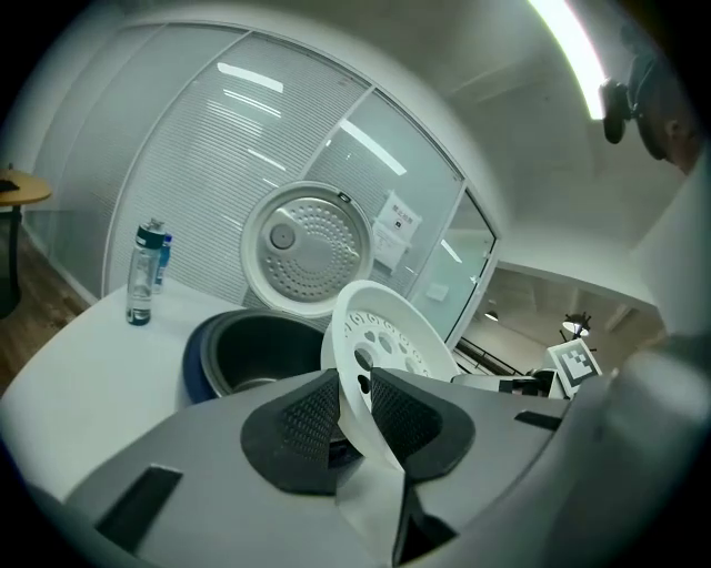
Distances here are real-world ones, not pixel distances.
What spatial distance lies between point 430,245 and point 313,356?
4.239 feet

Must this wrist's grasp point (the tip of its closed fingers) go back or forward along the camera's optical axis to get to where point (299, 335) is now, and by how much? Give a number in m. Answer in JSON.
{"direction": "forward", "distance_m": 0.204}

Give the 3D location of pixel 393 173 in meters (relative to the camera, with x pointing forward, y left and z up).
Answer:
(1.025, -0.278, 0.781)

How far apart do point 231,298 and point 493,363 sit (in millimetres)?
5980

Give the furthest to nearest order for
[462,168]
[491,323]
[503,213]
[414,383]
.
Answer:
1. [491,323]
2. [503,213]
3. [462,168]
4. [414,383]

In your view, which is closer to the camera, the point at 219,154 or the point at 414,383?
the point at 414,383

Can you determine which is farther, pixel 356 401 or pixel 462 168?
pixel 462 168

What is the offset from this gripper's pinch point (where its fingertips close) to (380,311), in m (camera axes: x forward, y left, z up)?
(0.095, -0.025, 0.022)

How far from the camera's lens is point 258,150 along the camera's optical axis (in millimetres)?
708

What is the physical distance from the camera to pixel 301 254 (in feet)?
1.02

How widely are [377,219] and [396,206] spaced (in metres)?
0.18

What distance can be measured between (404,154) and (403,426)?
4.718 feet

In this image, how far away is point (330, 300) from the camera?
366 mm

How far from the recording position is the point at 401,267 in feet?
4.10

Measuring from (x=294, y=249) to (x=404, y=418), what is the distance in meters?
0.30

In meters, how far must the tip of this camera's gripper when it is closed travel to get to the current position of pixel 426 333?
0.14

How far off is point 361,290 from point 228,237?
3.195 feet

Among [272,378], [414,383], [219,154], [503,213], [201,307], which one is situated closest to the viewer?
[414,383]

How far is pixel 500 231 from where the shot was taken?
63.47 inches

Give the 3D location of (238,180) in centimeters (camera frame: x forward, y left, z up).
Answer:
(72.2, 63.0, 57.8)

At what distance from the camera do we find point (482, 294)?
171.1cm

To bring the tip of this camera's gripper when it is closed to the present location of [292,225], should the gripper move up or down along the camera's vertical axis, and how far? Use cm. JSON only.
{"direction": "up", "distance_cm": 16.4}

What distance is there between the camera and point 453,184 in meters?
1.22

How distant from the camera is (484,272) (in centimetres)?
167.1

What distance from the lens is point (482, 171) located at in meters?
1.29

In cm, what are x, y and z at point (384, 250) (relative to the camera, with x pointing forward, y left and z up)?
(114.4, -21.6, 24.8)
